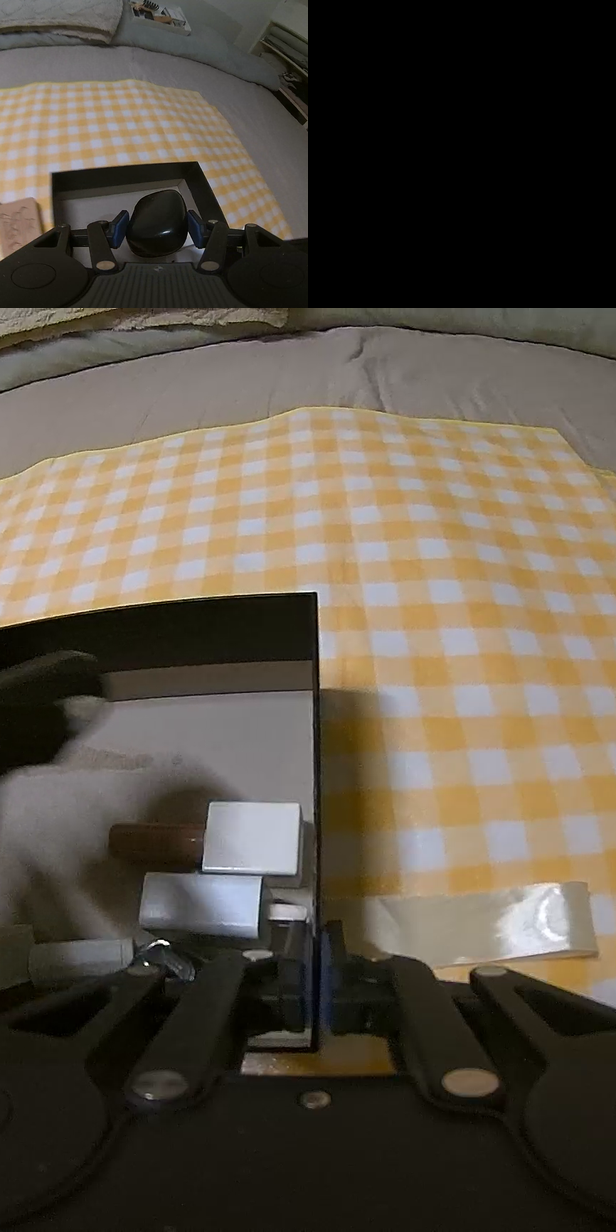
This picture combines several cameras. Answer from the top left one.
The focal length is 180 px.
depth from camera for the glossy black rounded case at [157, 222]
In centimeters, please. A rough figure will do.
12 centimeters.
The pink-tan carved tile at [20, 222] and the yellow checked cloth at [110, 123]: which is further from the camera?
The yellow checked cloth.
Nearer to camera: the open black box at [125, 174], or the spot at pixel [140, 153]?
The open black box at [125, 174].
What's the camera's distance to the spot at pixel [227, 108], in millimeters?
599 millimeters.
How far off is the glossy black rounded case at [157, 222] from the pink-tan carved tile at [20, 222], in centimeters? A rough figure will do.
17 centimeters.
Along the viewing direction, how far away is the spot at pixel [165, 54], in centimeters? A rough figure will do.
78 centimeters.
